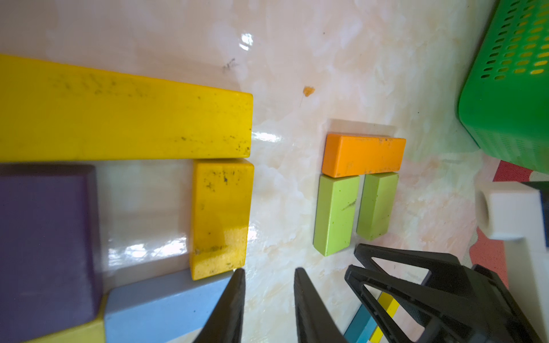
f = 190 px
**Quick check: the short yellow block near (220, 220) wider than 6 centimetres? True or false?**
false

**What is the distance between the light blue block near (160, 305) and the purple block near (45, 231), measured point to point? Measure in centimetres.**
approximately 5.6 centimetres

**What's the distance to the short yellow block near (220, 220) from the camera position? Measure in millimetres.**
approximately 99 millimetres

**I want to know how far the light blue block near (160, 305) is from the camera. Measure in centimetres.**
approximately 9.4 centimetres

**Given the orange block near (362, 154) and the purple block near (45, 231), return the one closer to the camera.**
the purple block

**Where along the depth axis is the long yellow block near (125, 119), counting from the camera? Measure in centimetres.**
approximately 7.0 centimetres

